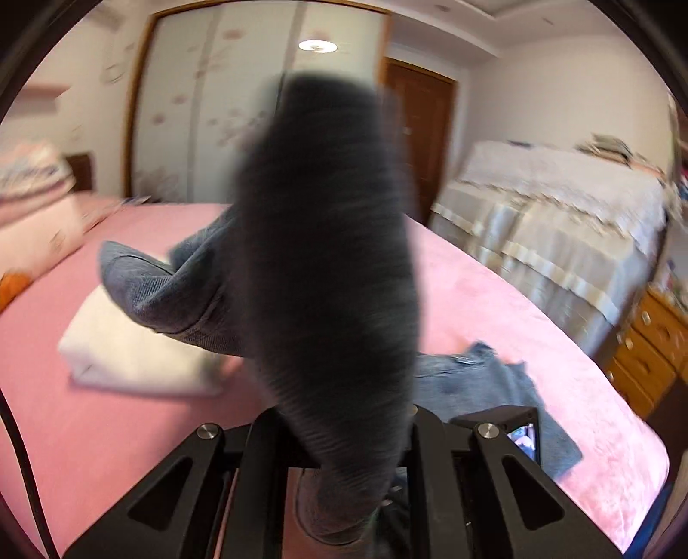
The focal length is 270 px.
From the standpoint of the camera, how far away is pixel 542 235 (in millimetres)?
946

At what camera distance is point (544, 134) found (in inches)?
53.24

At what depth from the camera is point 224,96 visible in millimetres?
1460

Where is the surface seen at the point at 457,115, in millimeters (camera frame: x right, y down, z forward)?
(1337, -2058, 2371)

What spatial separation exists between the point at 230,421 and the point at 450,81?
11.291ft

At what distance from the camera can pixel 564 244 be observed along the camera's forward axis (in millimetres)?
835

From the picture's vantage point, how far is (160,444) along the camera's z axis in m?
0.182

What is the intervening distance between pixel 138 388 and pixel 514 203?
1609 millimetres

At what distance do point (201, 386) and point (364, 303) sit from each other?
28.5cm

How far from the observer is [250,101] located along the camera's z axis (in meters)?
1.528

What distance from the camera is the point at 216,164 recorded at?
67.60 inches

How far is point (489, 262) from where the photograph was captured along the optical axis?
4.225 ft

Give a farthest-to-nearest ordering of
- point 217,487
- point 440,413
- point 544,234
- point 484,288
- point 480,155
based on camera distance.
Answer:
point 480,155 → point 544,234 → point 484,288 → point 440,413 → point 217,487

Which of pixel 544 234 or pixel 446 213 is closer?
pixel 544 234

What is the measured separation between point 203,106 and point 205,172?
1.832 ft

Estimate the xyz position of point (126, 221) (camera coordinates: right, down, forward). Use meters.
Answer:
(-1.012, -0.333, 0.896)

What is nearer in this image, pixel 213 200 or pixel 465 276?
pixel 465 276

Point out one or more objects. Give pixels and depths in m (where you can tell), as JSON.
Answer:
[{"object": "folded white blanket", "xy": [129, 353], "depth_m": 0.242}, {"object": "lace cover", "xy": [559, 207]}, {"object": "denim", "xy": [327, 258]}]
